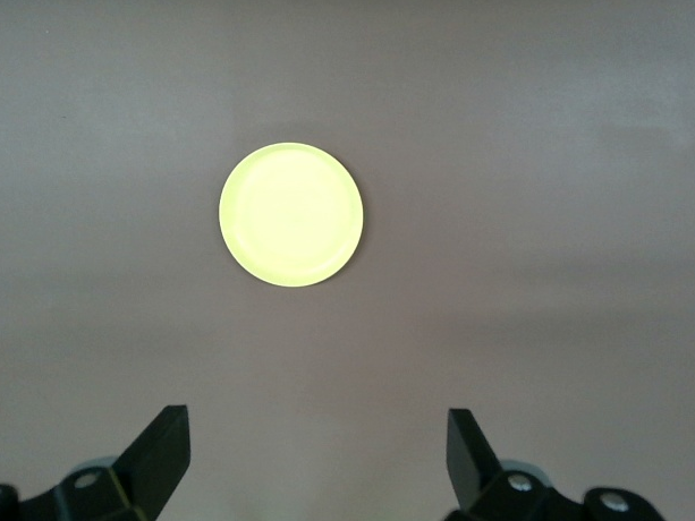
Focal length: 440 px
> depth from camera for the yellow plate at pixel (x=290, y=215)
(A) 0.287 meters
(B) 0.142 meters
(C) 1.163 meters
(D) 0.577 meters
(D)
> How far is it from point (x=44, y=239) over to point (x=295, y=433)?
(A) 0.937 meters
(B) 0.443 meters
(B)
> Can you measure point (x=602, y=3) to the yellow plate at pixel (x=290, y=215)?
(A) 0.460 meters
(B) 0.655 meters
(A)
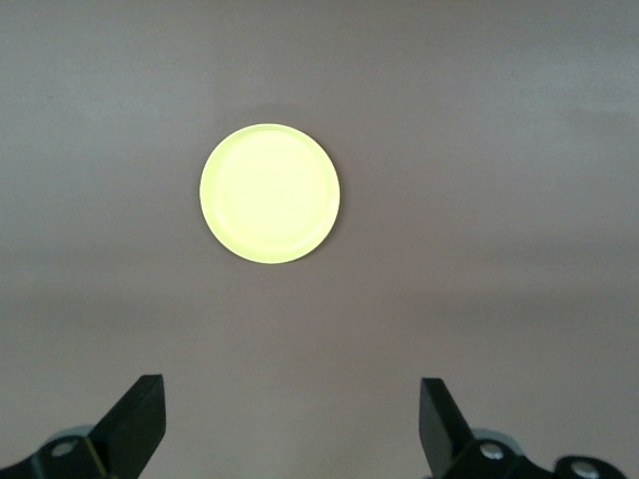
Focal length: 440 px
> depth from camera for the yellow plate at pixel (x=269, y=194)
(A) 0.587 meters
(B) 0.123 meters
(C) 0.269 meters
(A)
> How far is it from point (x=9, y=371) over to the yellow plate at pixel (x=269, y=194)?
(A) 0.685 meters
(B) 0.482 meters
(B)
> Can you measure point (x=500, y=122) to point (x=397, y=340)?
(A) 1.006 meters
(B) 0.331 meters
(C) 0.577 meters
(B)
